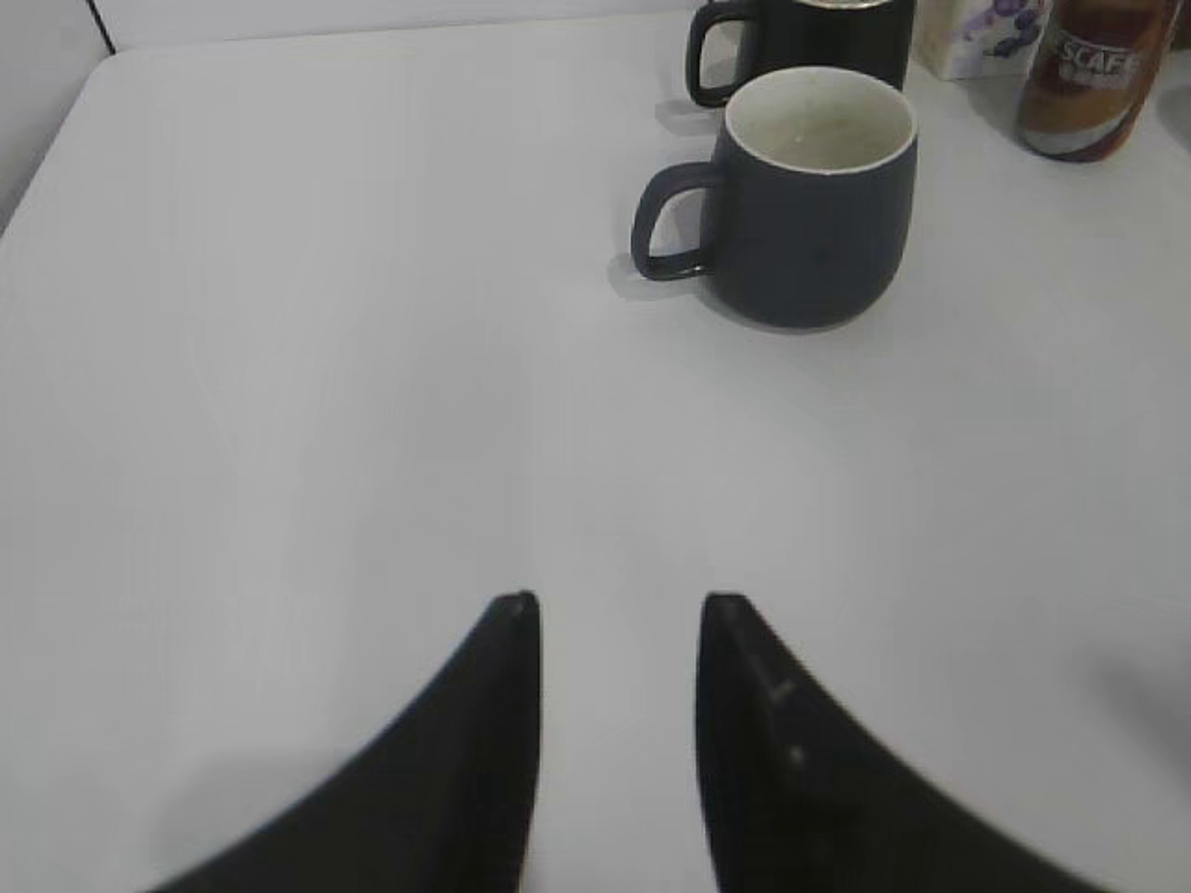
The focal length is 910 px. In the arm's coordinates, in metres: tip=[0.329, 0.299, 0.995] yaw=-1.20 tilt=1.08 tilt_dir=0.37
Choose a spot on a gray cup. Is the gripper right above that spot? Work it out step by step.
Gray cup: at (819, 196)
Spot straight below the gripper: below the image
Offset right in the image ~ 0.083 m
Offset up in the image ~ 0.249 m
Image right, in the arm's axes = (cos(yaw), sin(yaw)) = (cos(-1.20), sin(-1.20)) = (0.362, -0.932)
Image up, in the arm's axes = (-sin(yaw), cos(yaw)) = (0.932, 0.362)
Move = offset right * image right + offset up * image up = 0.083 * (0.362, -0.932) + 0.249 * (0.932, 0.362) = (0.262, 0.013) m
Target = tip + move = (0.329, 0.299) + (0.262, 0.013) = (0.591, 0.312) m
Distance to move = sqrt(0.262**2 + 0.013**2) = 0.262 m
Lined up (within 0.02 m)? 0.262 >= 0.02, so no
